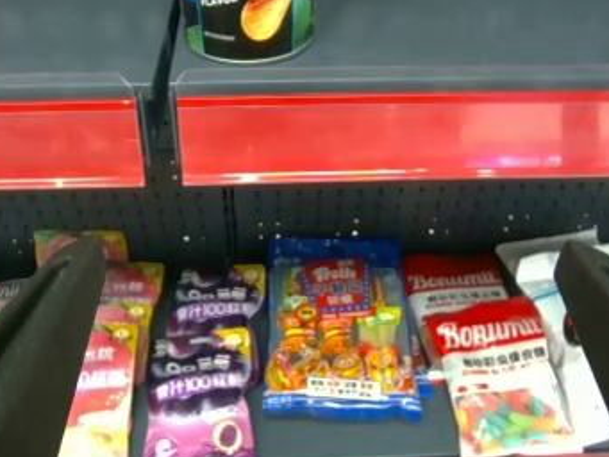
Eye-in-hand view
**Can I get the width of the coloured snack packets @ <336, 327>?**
15.4 cm

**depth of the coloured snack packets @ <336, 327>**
62.4 cm

